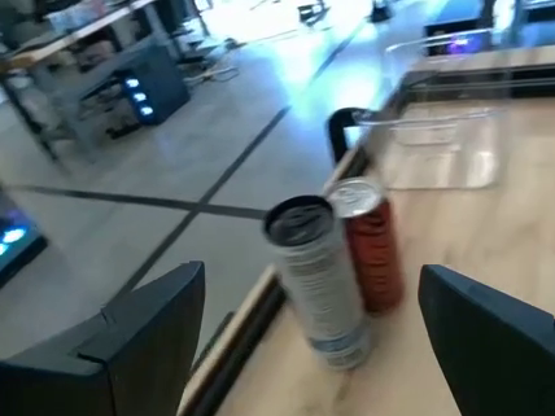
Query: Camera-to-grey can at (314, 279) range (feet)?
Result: approximately 1.0 ft
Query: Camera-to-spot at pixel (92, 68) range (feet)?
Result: approximately 10.4 ft
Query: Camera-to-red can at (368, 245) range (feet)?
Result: approximately 1.2 ft
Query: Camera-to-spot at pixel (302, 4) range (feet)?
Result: approximately 14.7 ft
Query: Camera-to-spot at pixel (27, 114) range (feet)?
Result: approximately 10.4 ft
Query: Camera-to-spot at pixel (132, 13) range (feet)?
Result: approximately 11.4 ft
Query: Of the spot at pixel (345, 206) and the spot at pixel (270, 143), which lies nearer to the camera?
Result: the spot at pixel (345, 206)
